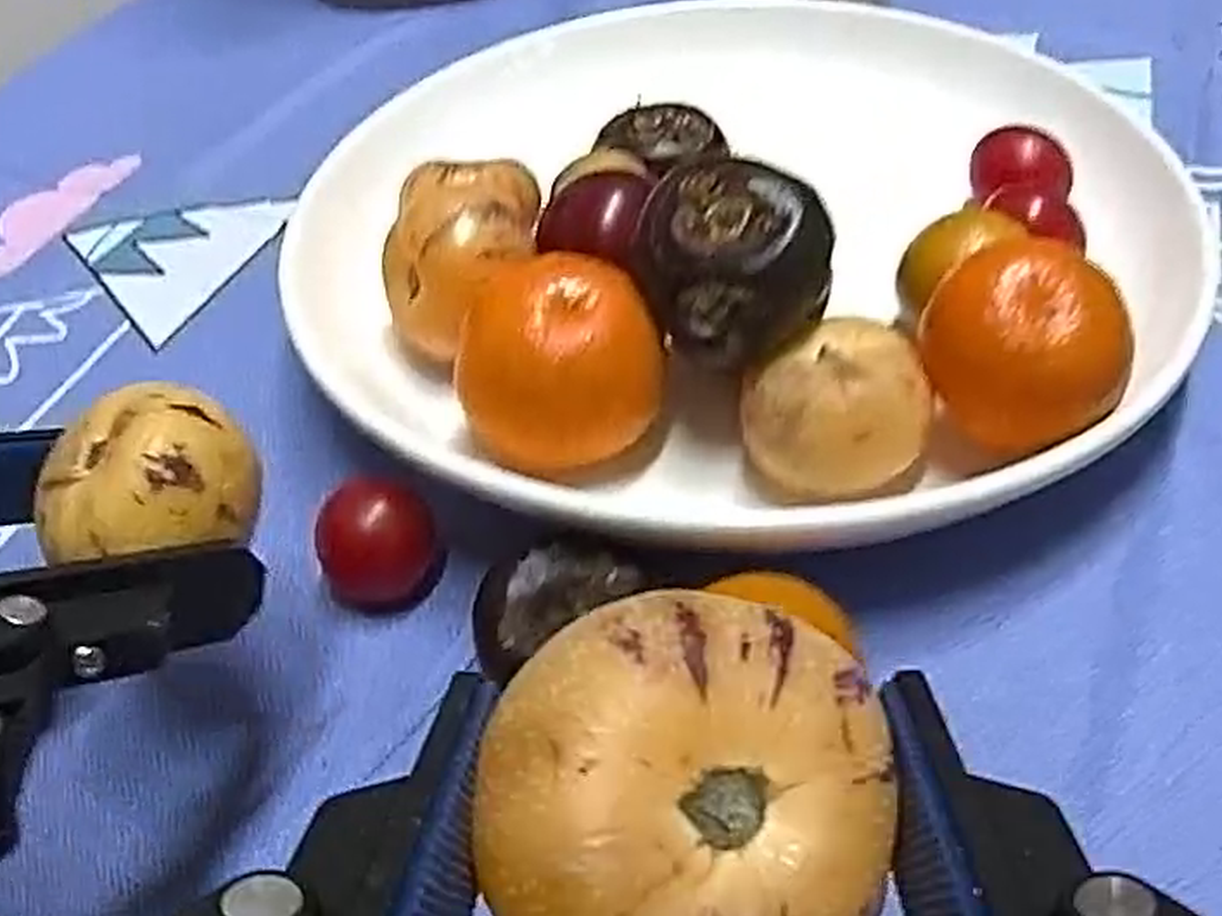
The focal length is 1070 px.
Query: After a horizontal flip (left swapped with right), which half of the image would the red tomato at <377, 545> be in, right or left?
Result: Right
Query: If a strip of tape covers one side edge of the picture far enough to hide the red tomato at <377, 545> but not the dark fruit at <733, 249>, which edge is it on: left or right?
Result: Left
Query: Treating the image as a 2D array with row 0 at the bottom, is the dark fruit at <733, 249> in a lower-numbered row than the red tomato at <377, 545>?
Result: No
